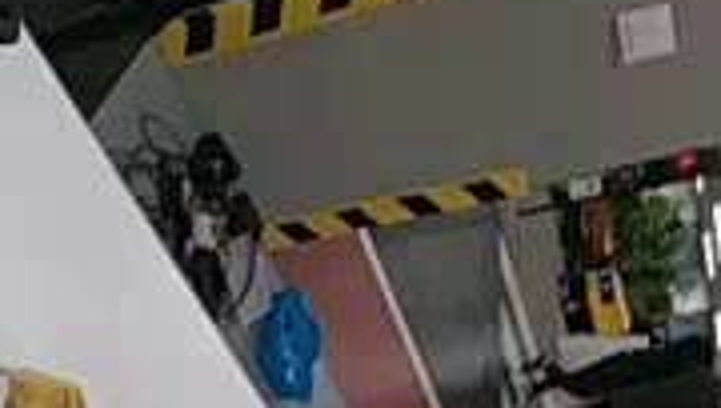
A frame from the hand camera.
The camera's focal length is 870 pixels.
Is point column 626, row 22 farther from the camera than point column 390, row 350, or is it the other way around?
Answer: Point column 390, row 350.
Estimate depth: point column 442, row 126. Roughly is fine.
Answer: ~2.3 m.
So is point column 318, row 378 further from the camera than 4.3 m, would you say?
Answer: No.
From the camera's point of view, is point column 254, row 354 or point column 134, row 350 farther away?
Answer: Point column 254, row 354.
Please report the distance between the lens and point column 114, row 58. Roughly is fine.
Answer: ~2.1 m.
